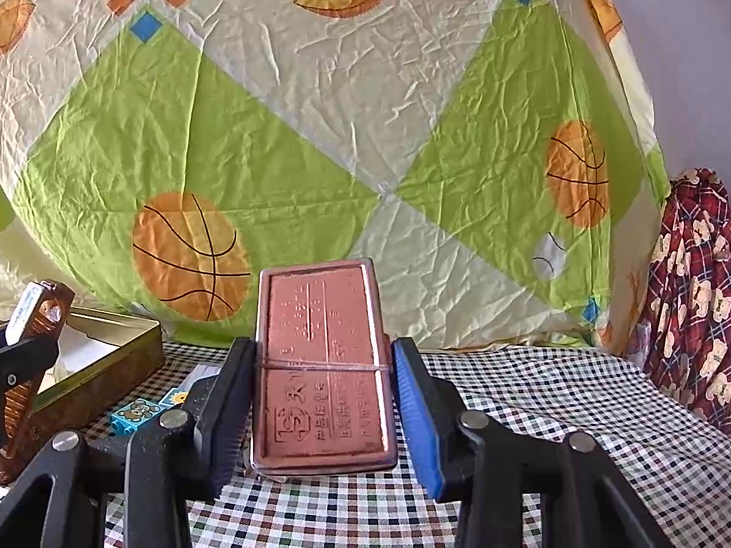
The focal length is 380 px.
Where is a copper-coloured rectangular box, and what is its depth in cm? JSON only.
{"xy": [321, 412], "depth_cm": 10.0}
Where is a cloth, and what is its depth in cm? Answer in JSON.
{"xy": [359, 547], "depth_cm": 17.2}
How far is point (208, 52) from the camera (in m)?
0.41
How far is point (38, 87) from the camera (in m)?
0.39
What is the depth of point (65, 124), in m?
0.40
